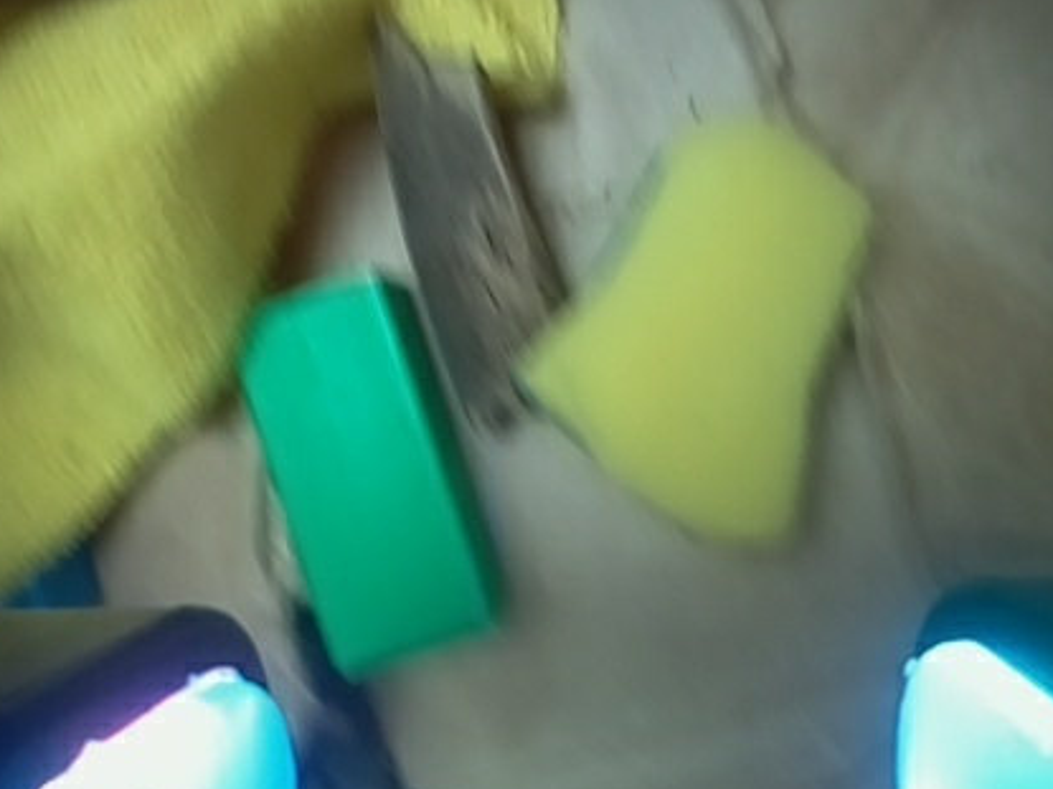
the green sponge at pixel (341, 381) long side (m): 0.062
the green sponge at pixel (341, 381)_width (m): 0.030
